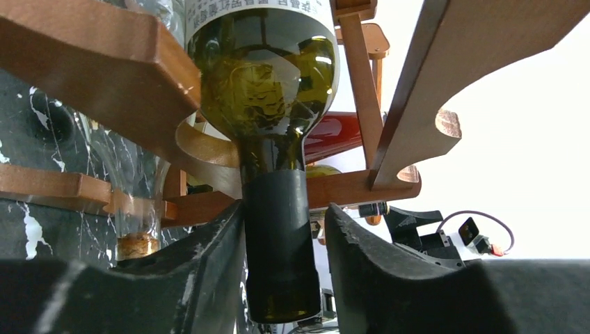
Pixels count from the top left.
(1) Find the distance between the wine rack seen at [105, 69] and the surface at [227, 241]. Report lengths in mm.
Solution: ~65 millimeters
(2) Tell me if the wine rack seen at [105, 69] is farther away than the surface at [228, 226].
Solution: no
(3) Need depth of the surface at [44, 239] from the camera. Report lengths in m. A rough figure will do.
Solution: ~0.20 meters
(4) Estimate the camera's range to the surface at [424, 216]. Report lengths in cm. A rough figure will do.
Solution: ~56 centimeters
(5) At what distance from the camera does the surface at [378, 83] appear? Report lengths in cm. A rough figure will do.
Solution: ~48 centimeters
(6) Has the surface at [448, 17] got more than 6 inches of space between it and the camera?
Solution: no
